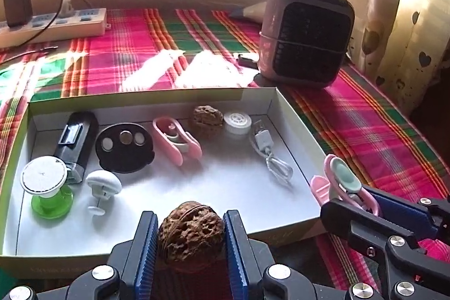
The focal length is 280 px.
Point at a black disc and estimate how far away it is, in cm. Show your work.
Position in the image: (124, 148)
Endpoints: (96, 154), (153, 142)
Size in pixels = sqrt((153 - 96)^2 + (154 - 142)^2) = 58 px
Real size: about 4.6 cm
Distance from the camera = focal length * real size / size in pixels = 280 * 4.6 / 58 = 22.2 cm
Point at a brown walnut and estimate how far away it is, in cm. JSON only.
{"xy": [191, 232], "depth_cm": 10.4}
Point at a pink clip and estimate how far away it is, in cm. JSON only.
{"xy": [176, 139], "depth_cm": 23.3}
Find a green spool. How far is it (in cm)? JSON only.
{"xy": [47, 189], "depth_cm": 16.0}
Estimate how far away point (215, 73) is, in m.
0.342
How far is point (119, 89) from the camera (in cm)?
29.8
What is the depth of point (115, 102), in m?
0.239
